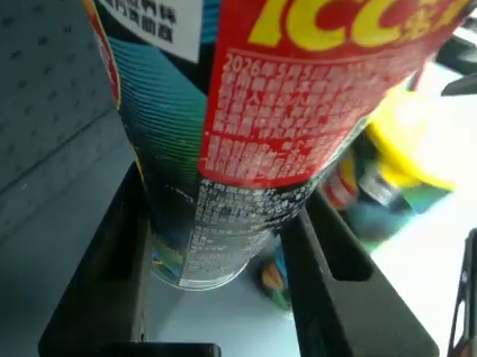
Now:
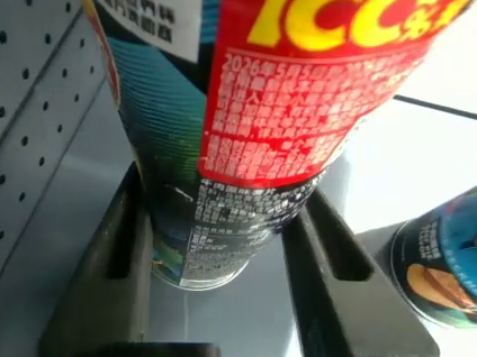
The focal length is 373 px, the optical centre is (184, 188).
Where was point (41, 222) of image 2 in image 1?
[68, 191]
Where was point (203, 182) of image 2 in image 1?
on the gripper
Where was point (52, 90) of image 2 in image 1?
[101, 125]
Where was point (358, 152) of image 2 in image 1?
hidden
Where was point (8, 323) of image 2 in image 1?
[34, 232]
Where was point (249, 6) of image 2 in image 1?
on the gripper
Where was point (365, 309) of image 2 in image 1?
on the gripper
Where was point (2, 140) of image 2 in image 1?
[70, 138]
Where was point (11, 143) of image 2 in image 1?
[73, 141]
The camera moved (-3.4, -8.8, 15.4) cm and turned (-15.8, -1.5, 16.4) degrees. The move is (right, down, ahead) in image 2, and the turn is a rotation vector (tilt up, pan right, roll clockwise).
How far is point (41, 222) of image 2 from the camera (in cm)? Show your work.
Same point in image 1: (68, 191)
Lens distortion: small
Corrected for the turn = (68, 191) rotated by (15.8, 1.5, -16.4) degrees = (67, 120)
Disparity in y = 120 - 222 = -102 px
Pixels from centre = 120 - 188 = -68 px
Depth = (focal length * move down - pixels from centre * move ahead) / disparity = (373 * (-8.8) - (-68) * 15.4) / (-102) = (-3282.4 - (-1047.2)) / (-102) = -2235.2 / (-102) = 21.9 cm
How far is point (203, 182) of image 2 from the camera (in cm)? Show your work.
Same point in image 1: it moves with the camera, so can't triangulate
Depth: about 7.1 cm
